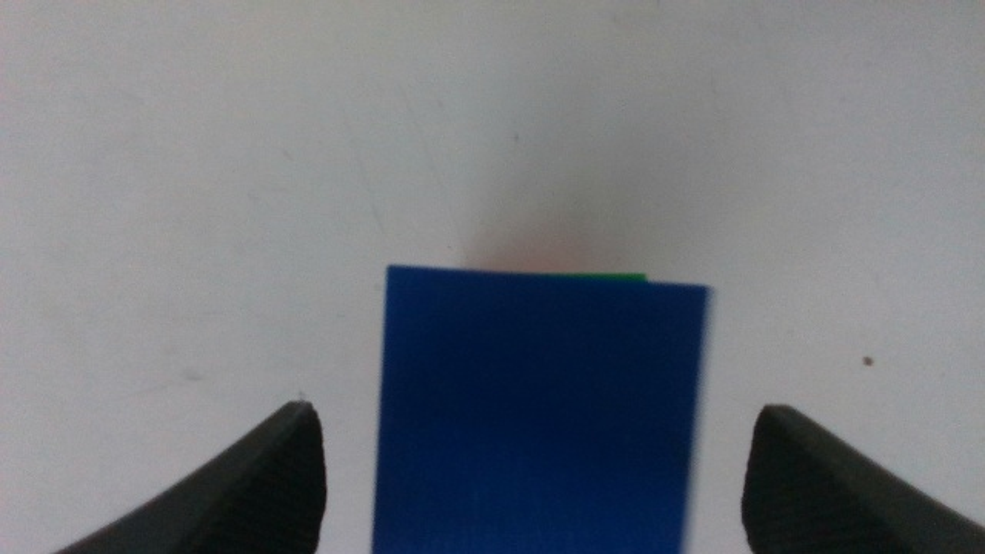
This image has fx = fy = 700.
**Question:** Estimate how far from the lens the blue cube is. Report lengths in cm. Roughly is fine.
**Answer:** approx. 16 cm

